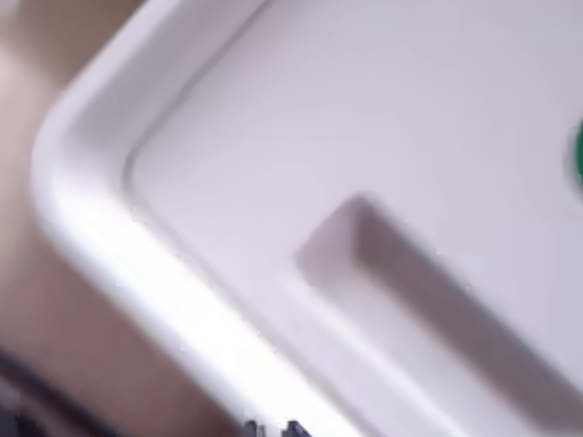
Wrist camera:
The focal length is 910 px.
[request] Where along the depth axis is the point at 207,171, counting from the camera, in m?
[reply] Estimated at 0.259 metres.
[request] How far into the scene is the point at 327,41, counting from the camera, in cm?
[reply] 26.0 centimetres, roughly.
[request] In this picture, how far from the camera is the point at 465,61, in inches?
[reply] Roughly 10.1 inches.
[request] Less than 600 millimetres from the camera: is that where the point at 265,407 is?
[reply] yes
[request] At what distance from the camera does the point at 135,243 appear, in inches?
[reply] Around 9.8 inches.
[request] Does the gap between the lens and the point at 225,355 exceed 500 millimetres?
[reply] no
